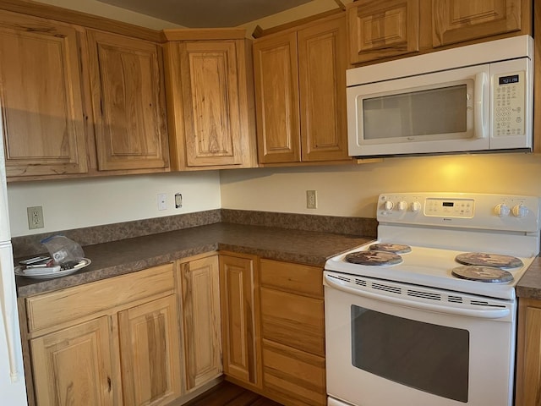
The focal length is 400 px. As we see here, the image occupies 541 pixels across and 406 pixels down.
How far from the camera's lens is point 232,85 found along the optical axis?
2.46 meters

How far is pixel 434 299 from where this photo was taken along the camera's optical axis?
152 cm

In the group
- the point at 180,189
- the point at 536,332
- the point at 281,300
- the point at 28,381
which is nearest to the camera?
the point at 536,332

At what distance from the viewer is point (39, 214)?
2184mm

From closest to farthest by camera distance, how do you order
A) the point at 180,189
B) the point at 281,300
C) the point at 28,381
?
the point at 28,381 < the point at 281,300 < the point at 180,189

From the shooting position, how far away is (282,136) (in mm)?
2377

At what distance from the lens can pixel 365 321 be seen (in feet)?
5.77

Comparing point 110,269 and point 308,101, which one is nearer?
point 110,269

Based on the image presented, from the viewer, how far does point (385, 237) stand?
218cm

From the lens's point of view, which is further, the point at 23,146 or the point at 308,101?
the point at 308,101

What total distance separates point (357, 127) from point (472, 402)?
48.9 inches

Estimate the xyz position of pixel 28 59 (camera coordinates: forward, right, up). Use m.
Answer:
(1.86, -1.12, 0.66)

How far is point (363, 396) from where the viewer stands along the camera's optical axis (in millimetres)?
1777

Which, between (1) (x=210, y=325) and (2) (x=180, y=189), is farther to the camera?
(2) (x=180, y=189)

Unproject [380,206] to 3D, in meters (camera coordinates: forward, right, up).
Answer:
(2.17, 0.59, -0.02)

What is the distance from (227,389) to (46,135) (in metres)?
1.75

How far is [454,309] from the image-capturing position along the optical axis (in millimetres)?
1460

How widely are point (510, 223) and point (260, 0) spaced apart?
73.0 inches

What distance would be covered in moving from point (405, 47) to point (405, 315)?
115 centimetres

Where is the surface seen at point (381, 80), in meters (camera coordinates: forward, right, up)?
(1.86, 0.51, 0.56)

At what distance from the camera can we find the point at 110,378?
6.20 ft

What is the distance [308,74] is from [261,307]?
1292 millimetres

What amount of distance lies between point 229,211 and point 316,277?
4.38 feet
